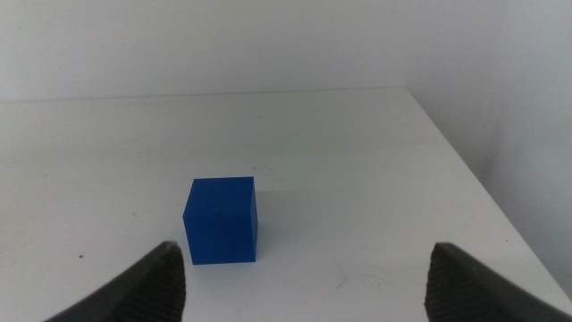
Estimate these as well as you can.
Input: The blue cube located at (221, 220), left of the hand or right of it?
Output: Left
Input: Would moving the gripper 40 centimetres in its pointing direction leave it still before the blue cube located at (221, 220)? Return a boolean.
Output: False
